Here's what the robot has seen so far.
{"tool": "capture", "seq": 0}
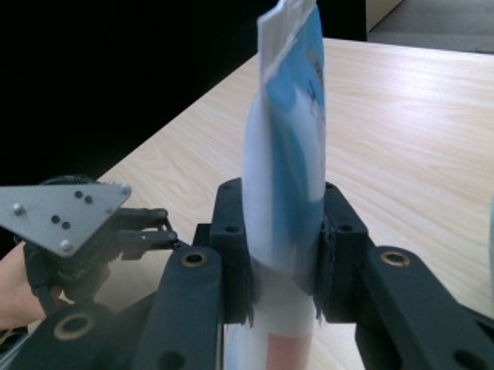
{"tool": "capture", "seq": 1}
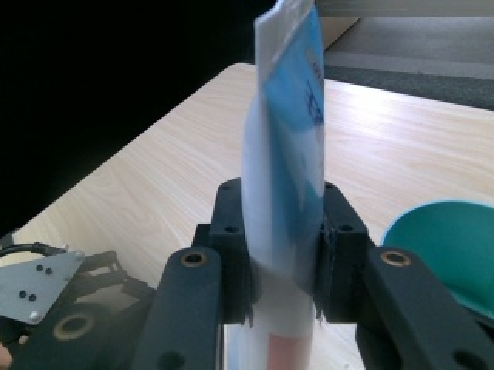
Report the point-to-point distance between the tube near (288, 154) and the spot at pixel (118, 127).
approximately 1053 mm
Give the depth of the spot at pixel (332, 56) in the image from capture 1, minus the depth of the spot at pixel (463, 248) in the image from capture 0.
1651 mm
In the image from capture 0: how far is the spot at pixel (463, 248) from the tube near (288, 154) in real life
approximately 251 mm
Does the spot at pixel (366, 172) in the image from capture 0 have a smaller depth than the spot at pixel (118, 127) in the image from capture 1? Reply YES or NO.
YES
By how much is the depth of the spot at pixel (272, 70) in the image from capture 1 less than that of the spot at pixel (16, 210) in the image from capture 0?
112 mm
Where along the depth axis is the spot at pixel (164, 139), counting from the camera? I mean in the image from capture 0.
approximately 568 mm
